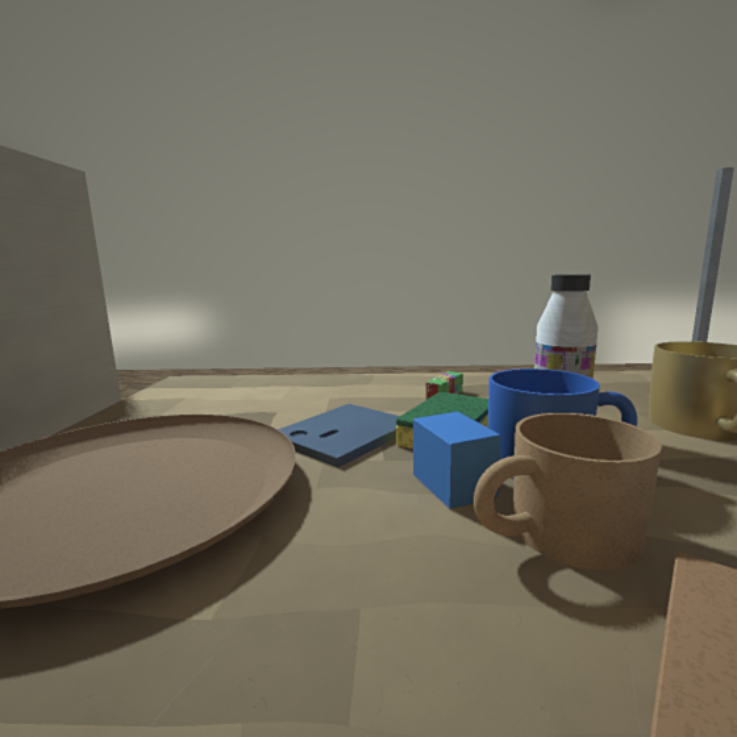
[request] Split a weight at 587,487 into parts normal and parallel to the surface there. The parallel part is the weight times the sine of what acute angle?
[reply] around 89°
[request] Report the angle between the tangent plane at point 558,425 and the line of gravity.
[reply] around 0°
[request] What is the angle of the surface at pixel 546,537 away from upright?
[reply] around 3°
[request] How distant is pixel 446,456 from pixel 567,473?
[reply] around 77 mm
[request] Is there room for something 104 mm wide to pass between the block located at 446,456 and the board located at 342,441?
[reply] no
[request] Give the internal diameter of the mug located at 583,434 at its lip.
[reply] around 67 mm
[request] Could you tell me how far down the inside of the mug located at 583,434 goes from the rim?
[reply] around 51 mm
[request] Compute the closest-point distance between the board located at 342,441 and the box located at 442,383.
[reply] around 76 mm
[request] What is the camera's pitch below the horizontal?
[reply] around 13°
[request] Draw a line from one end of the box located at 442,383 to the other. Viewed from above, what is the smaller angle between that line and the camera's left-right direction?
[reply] around 55°
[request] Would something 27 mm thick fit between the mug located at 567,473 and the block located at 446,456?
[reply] no
